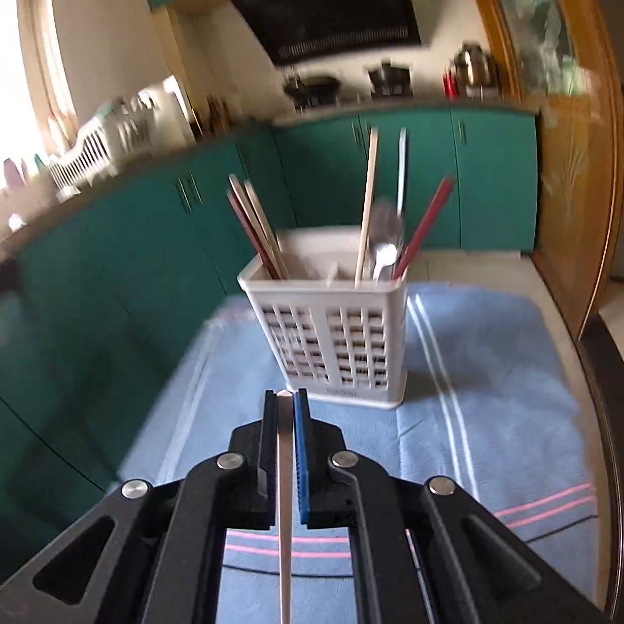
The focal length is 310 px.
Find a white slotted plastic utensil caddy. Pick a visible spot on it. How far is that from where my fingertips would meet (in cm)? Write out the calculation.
Where the fingertips would meet: pixel (290, 406), depth: about 12.9 cm
White slotted plastic utensil caddy: pixel (335, 338), depth: about 27.0 cm
Ahead = object depth - fingertip depth = 27.0 - 12.9 = 14.1 cm
Right of the fingertips: about 4.1 cm
Down from the fingertips: about -2.1 cm
Distance = sqrt(ahead^2 + right^2 + down^2) = sqrt(14.1^2 + 4.1^2 + (-2.1)^2) = 14.8 cm
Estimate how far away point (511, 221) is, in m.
1.159
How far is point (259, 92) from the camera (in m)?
1.579
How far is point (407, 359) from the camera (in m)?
0.356
